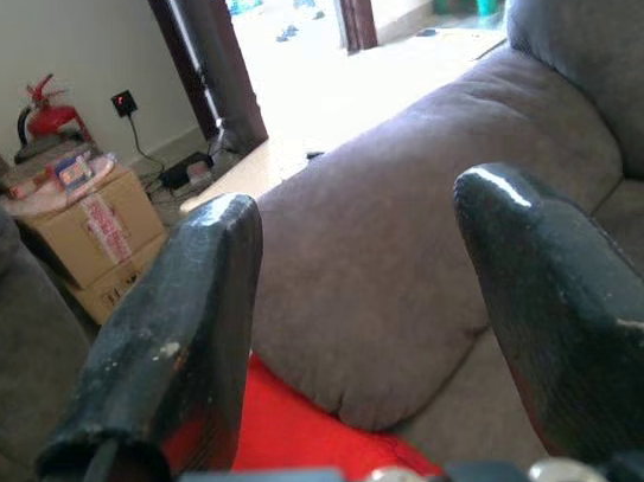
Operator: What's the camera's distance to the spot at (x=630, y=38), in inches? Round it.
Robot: Approx. 23 inches
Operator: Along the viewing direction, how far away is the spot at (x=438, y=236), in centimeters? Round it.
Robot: Approx. 48 centimeters
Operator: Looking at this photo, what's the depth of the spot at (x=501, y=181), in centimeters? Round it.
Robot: Approx. 8 centimeters
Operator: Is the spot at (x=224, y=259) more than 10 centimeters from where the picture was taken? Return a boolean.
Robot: False
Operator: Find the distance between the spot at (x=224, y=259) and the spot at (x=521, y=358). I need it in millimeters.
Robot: Approx. 50 millimeters
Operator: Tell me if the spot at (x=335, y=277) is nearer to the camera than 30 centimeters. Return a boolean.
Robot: False
